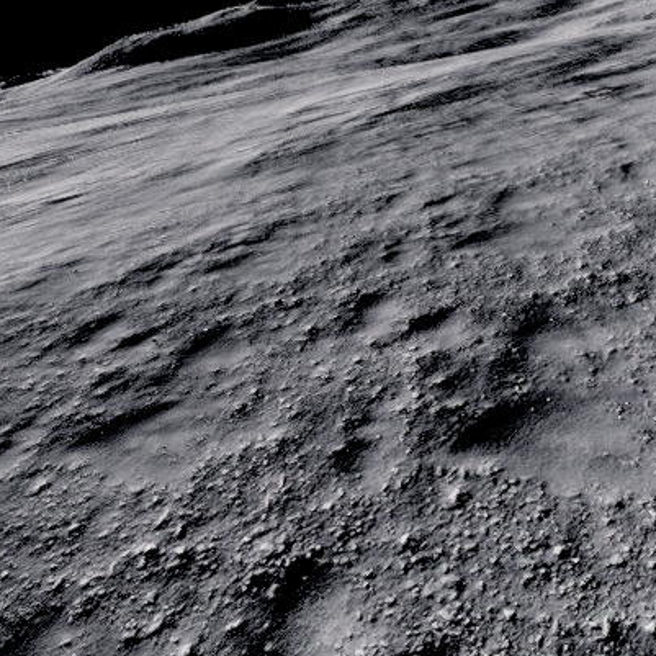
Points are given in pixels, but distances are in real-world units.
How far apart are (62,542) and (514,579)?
150 inches

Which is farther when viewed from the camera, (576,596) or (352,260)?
(352,260)

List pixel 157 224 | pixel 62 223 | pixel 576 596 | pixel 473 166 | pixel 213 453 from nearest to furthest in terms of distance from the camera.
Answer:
pixel 576 596 → pixel 213 453 → pixel 473 166 → pixel 157 224 → pixel 62 223

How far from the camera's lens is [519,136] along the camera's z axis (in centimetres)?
1275

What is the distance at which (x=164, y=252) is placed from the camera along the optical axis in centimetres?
1035

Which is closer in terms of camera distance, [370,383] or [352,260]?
[370,383]

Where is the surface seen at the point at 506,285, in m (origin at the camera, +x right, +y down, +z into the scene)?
(2.28, -0.52, 6.79)

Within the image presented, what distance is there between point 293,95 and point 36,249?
21.6 meters

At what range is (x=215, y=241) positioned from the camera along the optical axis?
34.0ft

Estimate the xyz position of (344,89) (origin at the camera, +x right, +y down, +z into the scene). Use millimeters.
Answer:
(827, -12290, 28609)

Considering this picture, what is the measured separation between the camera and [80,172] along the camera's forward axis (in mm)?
20923

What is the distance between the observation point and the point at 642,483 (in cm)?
395

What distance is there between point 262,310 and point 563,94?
1337 cm

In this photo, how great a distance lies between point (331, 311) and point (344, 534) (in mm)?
3560

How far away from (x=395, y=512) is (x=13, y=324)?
760 cm

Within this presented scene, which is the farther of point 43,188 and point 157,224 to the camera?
point 43,188

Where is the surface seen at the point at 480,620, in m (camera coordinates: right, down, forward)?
(1.00, 1.93, 3.28)

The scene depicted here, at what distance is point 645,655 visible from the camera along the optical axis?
2.95 metres

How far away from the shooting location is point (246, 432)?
209 inches

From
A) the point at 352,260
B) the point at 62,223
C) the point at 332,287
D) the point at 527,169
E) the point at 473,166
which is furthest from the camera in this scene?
the point at 62,223

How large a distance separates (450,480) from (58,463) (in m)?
4.08

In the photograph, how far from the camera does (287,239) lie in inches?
380

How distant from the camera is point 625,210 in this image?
7.97m
